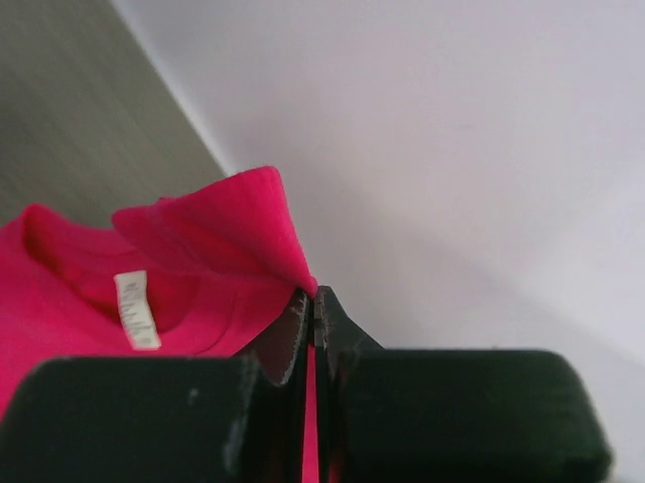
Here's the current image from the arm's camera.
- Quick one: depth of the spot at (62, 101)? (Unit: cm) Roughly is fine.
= 46
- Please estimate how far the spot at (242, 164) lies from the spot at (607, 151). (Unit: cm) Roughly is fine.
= 49
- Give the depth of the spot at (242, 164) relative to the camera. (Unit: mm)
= 642
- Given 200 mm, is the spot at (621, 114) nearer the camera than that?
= no
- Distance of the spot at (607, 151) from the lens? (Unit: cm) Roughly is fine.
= 38
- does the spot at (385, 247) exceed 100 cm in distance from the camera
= no
